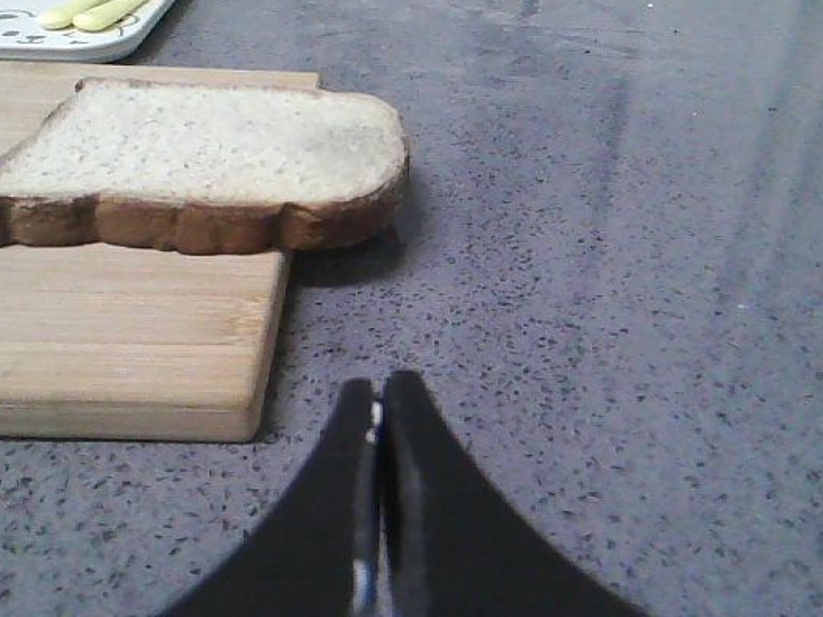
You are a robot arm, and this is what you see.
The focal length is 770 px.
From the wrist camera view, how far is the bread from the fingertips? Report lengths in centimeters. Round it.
17 centimeters.
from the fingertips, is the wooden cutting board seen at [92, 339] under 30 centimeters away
Yes.
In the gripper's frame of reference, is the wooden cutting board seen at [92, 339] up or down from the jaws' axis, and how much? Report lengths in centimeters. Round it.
3 centimeters down.
